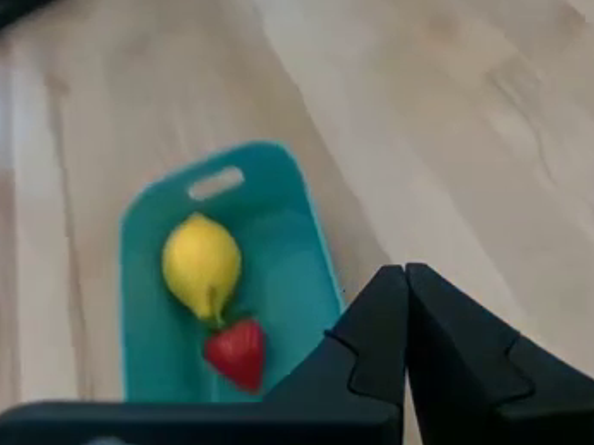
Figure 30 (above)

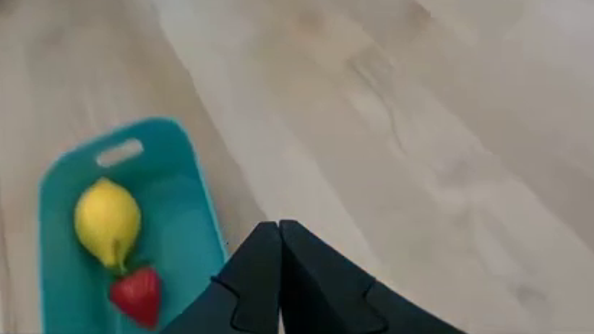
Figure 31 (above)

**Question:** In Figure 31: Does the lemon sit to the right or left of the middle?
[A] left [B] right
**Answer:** [A] left

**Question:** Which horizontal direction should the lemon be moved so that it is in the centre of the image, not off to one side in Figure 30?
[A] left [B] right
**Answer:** [B] right

